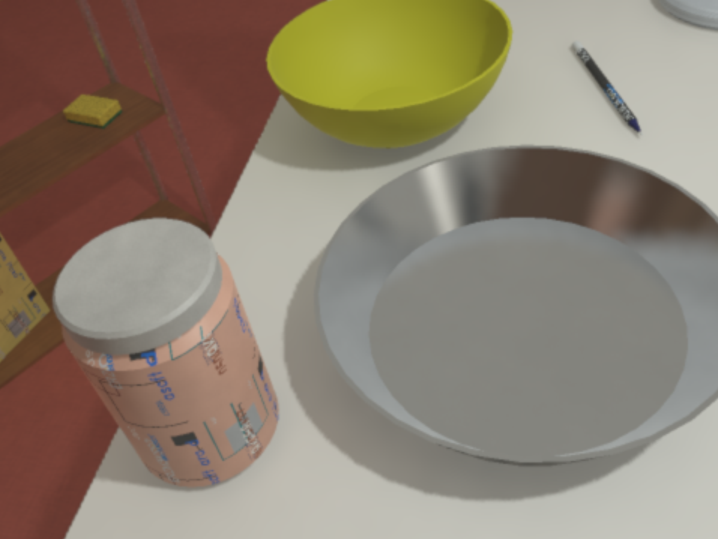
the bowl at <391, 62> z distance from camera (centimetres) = 66.4
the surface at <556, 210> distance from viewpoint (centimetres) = 50.9
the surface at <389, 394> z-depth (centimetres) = 42.8
